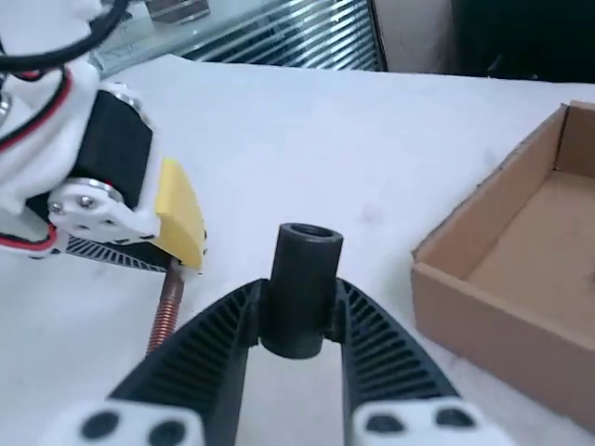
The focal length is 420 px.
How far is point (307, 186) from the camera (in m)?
0.30
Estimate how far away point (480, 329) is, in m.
0.15
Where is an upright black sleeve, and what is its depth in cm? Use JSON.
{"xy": [304, 283], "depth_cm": 11.7}
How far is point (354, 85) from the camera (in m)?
0.43
